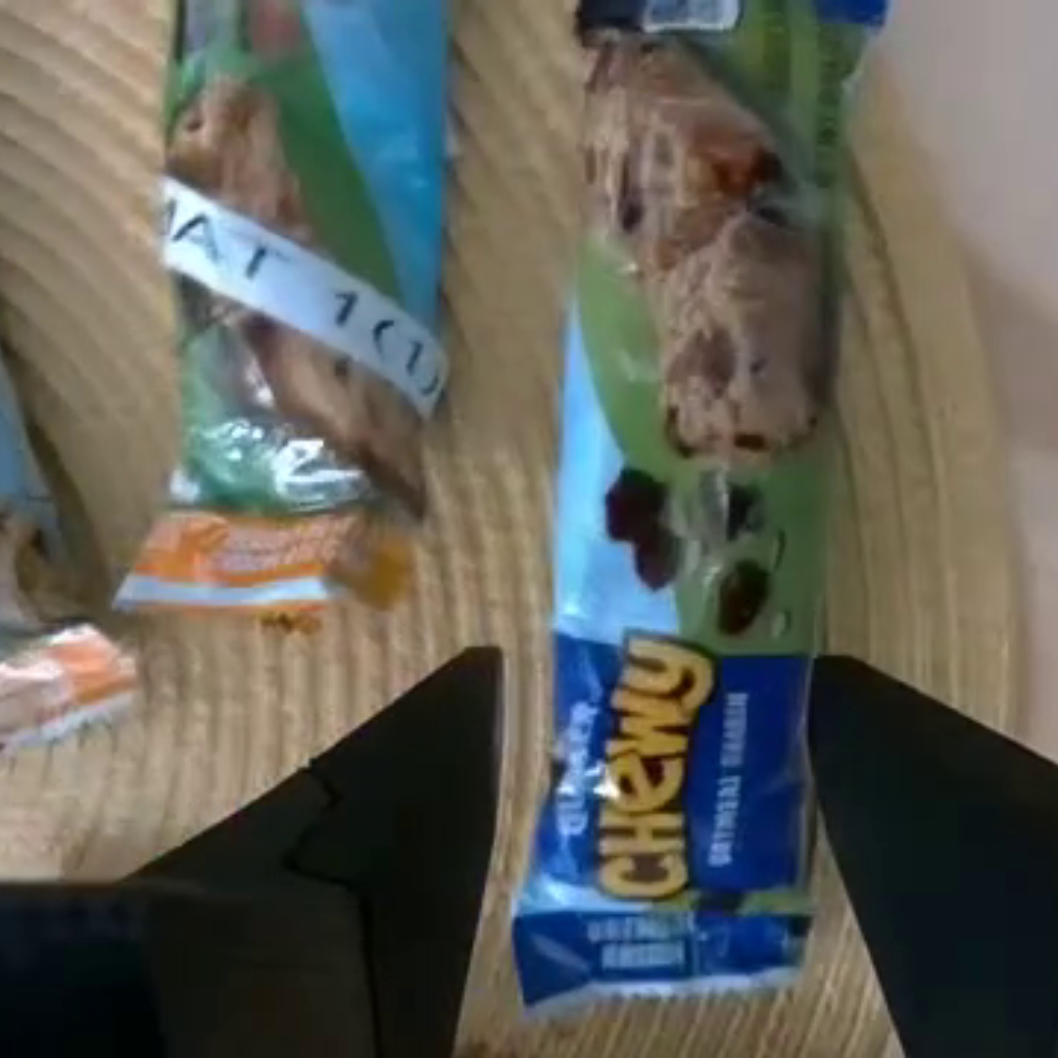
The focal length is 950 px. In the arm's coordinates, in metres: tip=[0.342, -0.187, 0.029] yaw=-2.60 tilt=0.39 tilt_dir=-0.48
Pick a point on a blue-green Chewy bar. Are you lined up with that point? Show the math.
Blue-green Chewy bar: pixel (689, 589)
Spot straight below the gripper: (686, 688)
Gap right in the image ≈ 0.001 m
Gap up in the image ≈ 0.013 m
Image right, in the arm's axes = (cos(yaw), sin(yaw)) = (cos(-2.60), sin(-2.60)) = (-0.857, -0.516)
Image up, in the arm's axes = (-sin(yaw), cos(yaw)) = (0.516, -0.857)
Move = gap right × image right + gap up × image up = 0.001 × (-0.857, -0.516) + 0.013 × (0.516, -0.857) = (0.006, -0.012) m
Target = tip + move = (0.342, -0.187) + (0.006, -0.012) = (0.348, -0.199) m
Length of the move = √(0.006² + (-0.012)²) = 0.013 m
Lined up (within 0.02 m)? 0.013 < 0.02, so yes
